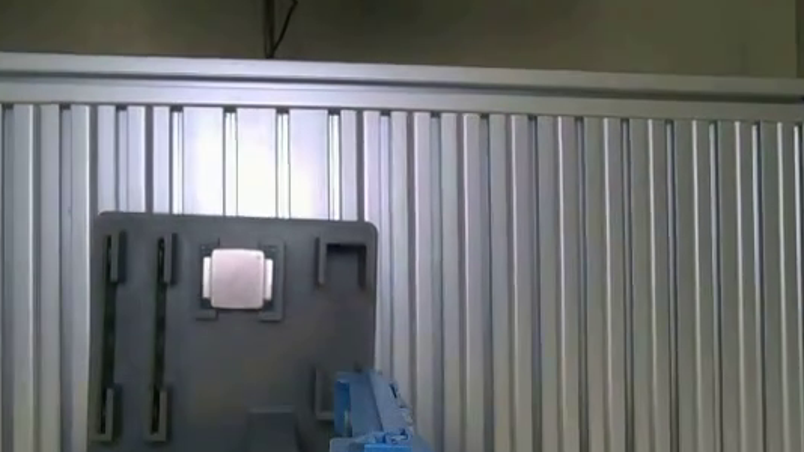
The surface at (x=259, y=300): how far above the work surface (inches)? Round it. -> approx. 1 in
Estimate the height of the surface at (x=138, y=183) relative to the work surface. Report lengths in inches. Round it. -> approx. 0 in
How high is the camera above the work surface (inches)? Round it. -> approx. 18 in
